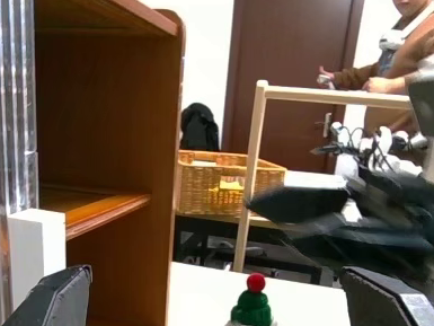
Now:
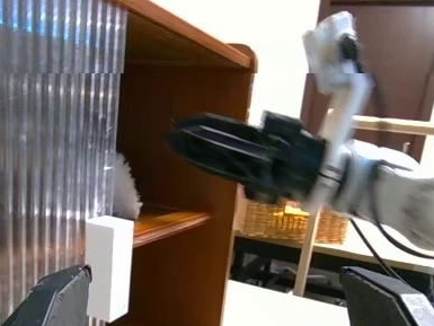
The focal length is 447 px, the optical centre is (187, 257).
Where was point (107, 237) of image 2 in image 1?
[35, 233]
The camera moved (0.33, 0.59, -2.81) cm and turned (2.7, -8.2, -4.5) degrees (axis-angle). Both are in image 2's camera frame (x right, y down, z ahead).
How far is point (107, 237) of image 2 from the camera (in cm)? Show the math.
In image 1: (35, 233)
Lens distortion: small
Corrected for the turn = (35, 233) rotated by (-2.7, 8.2, 4.5) degrees = (105, 246)
Parallax in y = 246 − 237 = 9 px, too small to triangulate
Estimated depth ≈ 25.0 cm
